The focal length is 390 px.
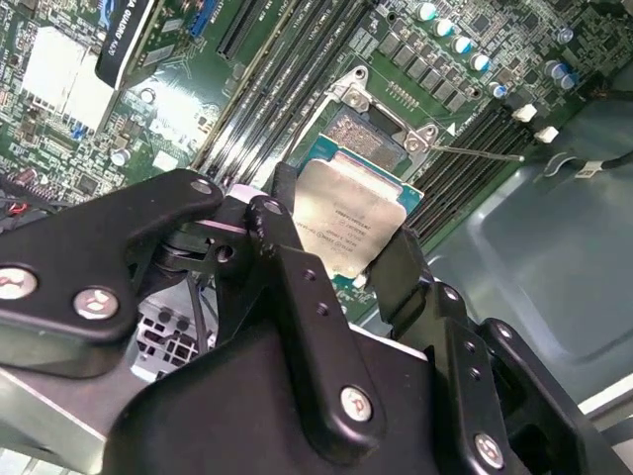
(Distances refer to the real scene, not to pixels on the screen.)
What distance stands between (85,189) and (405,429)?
0.27 metres

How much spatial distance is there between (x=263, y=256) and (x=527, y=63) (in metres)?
0.21

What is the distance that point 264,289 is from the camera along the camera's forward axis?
0.09 meters

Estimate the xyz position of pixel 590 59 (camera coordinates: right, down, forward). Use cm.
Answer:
(15.8, -10.1, 22.2)

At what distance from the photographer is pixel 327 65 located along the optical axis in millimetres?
222

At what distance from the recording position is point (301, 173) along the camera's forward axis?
138 millimetres

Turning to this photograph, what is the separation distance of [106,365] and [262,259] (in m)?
0.04

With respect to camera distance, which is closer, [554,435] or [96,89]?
[554,435]

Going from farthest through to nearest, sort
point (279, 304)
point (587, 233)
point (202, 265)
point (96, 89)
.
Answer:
point (96, 89) → point (587, 233) → point (202, 265) → point (279, 304)

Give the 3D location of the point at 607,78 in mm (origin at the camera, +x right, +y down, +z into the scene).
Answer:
(171, -92, 226)

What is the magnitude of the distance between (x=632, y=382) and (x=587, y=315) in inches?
1.62

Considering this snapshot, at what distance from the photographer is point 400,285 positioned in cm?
13.3

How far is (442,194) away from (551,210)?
0.216 ft

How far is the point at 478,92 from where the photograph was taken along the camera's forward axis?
0.23m

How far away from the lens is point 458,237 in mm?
274

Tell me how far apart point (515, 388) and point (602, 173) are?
0.533 ft

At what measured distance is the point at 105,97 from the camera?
0.23m

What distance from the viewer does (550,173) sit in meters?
0.23

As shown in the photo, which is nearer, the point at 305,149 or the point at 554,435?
the point at 554,435

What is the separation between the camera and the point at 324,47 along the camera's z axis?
0.716ft

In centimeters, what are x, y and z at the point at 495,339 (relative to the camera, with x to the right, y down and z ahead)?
(5.0, 2.9, 10.8)

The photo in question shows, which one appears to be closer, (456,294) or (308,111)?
(456,294)

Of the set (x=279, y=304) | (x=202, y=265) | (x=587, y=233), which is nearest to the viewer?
(x=279, y=304)
